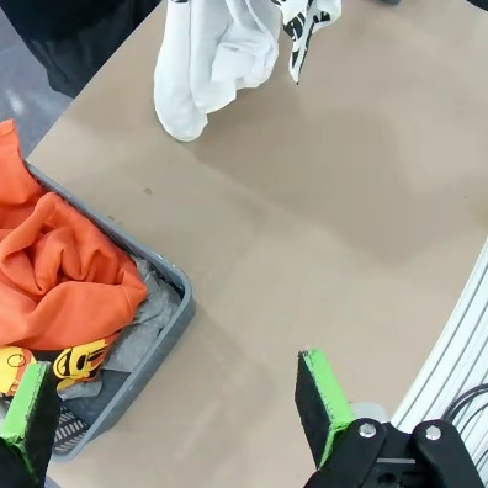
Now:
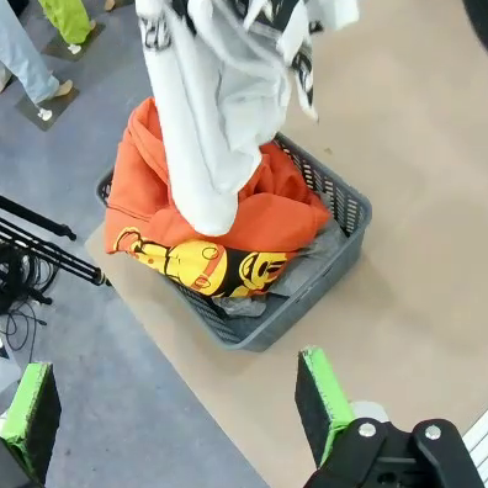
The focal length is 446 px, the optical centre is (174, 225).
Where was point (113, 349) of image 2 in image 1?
out of view
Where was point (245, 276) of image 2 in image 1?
[63, 374]
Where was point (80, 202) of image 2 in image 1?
out of view
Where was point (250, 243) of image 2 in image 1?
[59, 340]
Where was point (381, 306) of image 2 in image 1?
[228, 365]
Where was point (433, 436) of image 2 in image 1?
on the gripper
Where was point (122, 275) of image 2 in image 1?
out of view
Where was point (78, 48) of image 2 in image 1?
out of view
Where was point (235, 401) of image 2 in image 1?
[95, 481]
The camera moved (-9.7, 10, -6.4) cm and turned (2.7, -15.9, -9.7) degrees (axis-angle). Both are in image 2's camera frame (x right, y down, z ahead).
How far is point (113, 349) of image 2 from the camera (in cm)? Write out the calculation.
Same point in image 1: out of view, so can't triangulate
Depth ≈ 160.7 cm
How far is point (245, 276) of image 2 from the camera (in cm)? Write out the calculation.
Same point in image 1: (63, 374)
Lens distortion: too large to triangulate
Depth ≈ 49.6 cm
